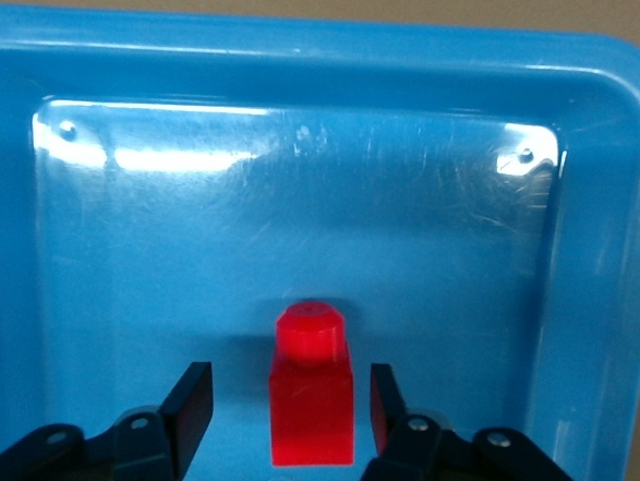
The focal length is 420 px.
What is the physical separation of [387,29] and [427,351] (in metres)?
0.130

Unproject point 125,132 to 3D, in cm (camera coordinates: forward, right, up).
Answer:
(16.9, -7.8, 4.4)

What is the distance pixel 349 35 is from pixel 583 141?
9.9 cm

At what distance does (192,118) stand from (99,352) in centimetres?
11.0

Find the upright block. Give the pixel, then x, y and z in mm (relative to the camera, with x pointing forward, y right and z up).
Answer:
[310, 398], at (153, -4, -57)

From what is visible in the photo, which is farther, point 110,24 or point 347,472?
point 347,472

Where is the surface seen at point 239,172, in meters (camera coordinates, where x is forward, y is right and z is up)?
(0.172, -0.033, 0.028)

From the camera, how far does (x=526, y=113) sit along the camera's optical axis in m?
0.164

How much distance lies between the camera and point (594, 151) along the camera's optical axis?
15.9 cm

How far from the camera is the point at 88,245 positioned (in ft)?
0.579

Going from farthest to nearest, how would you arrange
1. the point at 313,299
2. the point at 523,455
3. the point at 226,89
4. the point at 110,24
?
1. the point at 313,299
2. the point at 226,89
3. the point at 110,24
4. the point at 523,455

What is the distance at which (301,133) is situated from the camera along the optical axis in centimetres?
16.9

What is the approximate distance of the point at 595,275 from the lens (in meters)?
0.161

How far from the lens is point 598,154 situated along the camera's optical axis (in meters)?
0.158

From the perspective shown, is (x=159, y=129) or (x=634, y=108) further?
(x=159, y=129)

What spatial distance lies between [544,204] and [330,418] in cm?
12.2

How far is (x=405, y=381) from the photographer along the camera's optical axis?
189mm

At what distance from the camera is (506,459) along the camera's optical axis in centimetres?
9.8
